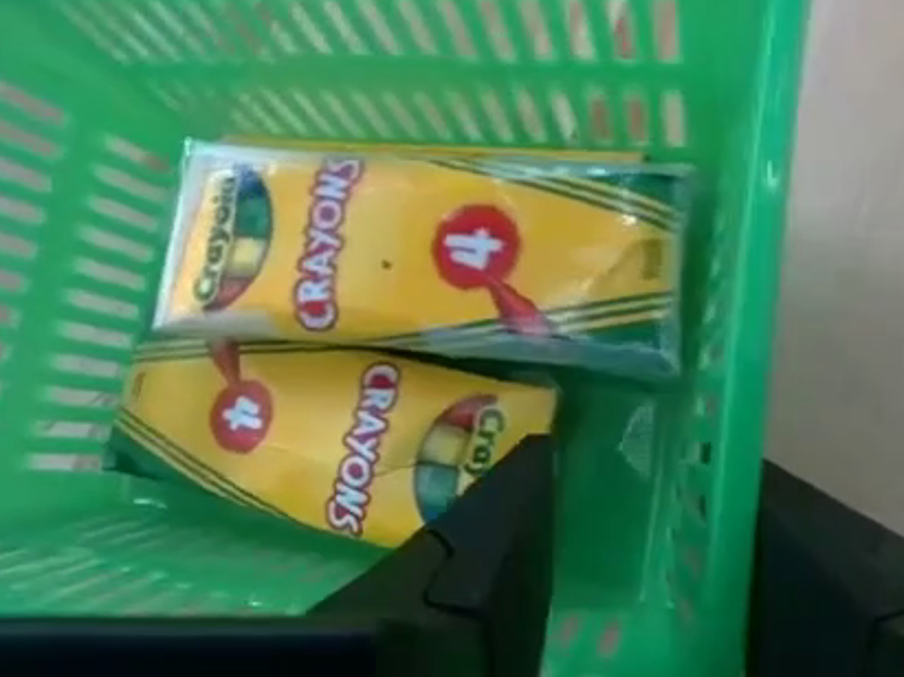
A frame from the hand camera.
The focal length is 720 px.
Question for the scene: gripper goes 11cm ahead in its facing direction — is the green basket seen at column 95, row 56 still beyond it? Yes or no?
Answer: No
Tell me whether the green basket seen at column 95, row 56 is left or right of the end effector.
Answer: Left
